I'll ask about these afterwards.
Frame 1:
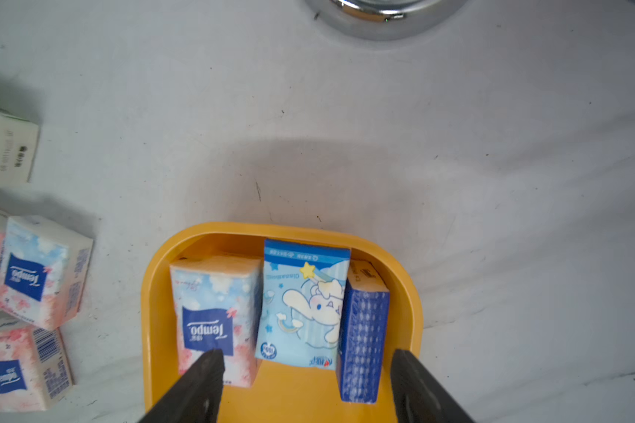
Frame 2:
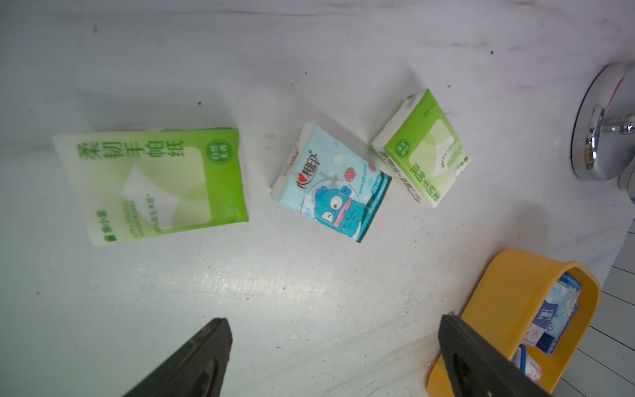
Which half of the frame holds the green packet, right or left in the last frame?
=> left
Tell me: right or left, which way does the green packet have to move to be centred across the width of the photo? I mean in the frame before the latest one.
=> right
